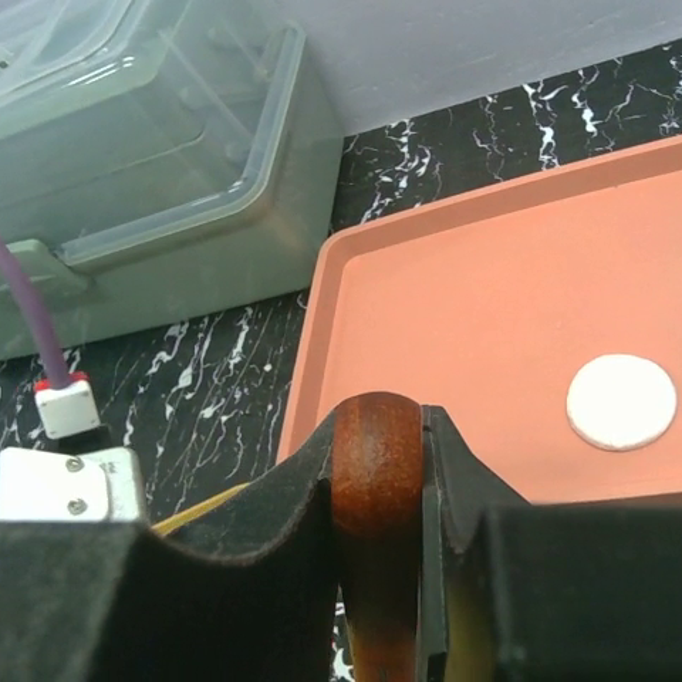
A card covers exactly one half of the image, left or right. Which half must it be if the round white disc is showing?
[A] right [B] left
[B]
Would the wooden rolling pin need a longer hook than the round white disc to pull it in to the camera?
[A] no [B] yes
[A]
Swinging the camera to the right, is the round white disc lost from view later or earlier than the middle of the current shot?
[A] later [B] earlier
[A]
If a robot cleared objects in order of distance from the camera, farthest first, would the wooden rolling pin be cleared before the round white disc?
[A] no [B] yes
[A]
